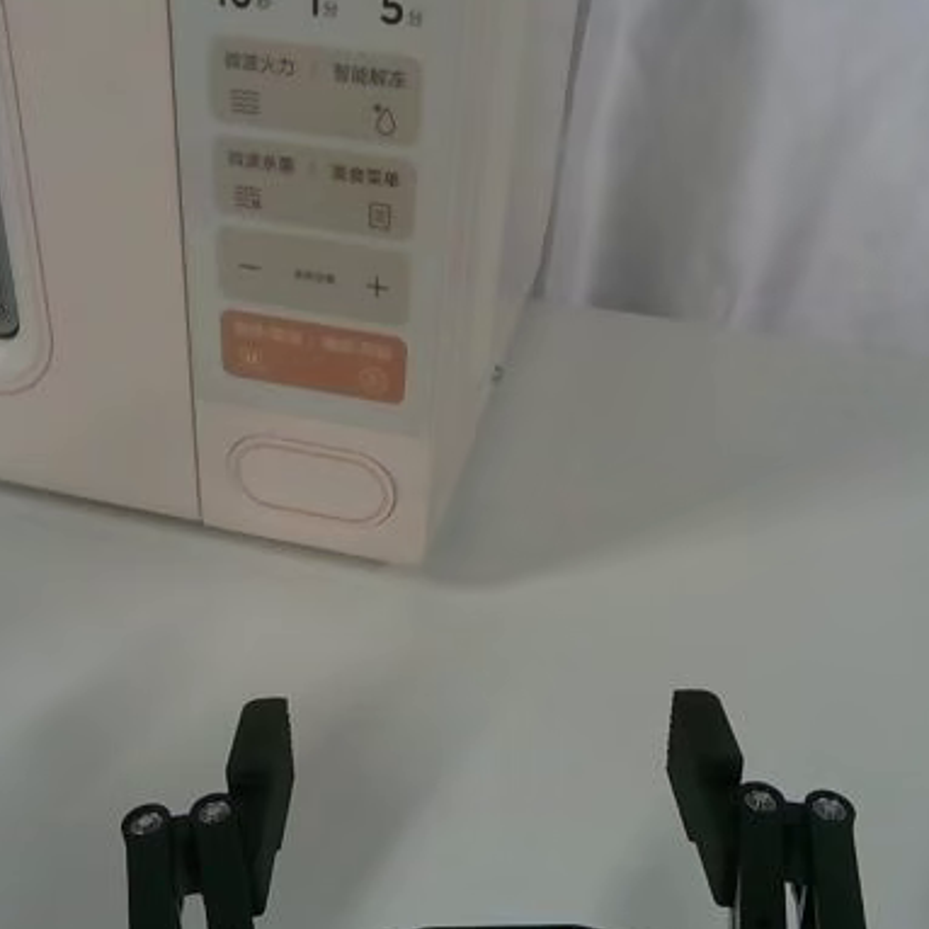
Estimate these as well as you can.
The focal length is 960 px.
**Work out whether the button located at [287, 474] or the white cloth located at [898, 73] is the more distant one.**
the white cloth

